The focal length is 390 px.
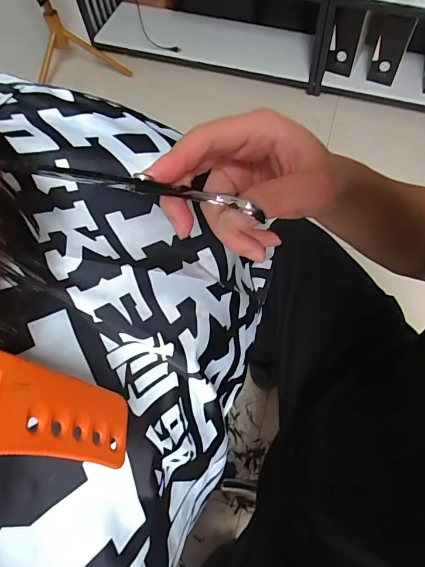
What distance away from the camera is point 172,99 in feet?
5.060

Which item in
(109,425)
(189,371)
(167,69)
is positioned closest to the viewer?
(109,425)

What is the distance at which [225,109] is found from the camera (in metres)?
1.620

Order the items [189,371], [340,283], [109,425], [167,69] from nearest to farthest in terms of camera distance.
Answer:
1. [109,425]
2. [189,371]
3. [340,283]
4. [167,69]

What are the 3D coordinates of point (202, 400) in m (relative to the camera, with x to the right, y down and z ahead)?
(-0.005, 0.083, 0.282)

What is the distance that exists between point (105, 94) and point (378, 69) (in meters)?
1.037

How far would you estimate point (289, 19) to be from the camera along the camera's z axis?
1351 mm

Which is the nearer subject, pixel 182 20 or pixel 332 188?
pixel 332 188

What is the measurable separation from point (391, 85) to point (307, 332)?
4.037 feet

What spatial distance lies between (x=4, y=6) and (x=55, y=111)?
1551 millimetres

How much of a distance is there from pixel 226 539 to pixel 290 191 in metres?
0.925

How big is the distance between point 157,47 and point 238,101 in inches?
14.04

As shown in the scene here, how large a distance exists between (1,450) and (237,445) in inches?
36.33

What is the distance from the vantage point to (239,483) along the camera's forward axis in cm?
87.1

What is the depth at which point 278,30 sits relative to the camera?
141.6 centimetres

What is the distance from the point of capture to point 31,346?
0.611ft

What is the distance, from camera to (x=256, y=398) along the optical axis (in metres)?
1.015

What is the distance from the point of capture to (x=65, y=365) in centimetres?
19.8

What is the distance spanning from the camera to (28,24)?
1.452m

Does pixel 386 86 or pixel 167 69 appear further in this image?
pixel 167 69

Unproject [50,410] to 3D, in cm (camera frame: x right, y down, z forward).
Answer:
(-6.2, 4.9, 15.9)

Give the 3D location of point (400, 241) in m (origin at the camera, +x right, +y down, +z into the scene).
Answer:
(0.177, -0.039, 0.350)
